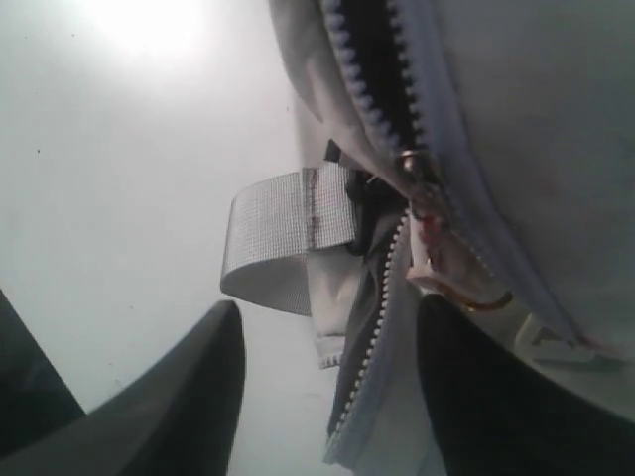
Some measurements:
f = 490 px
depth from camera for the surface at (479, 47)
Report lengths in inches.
Around 3.5 inches.
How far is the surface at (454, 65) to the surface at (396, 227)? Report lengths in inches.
Around 3.3 inches.
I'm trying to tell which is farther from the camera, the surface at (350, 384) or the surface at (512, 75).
The surface at (350, 384).
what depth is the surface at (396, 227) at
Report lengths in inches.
Around 6.6 inches.
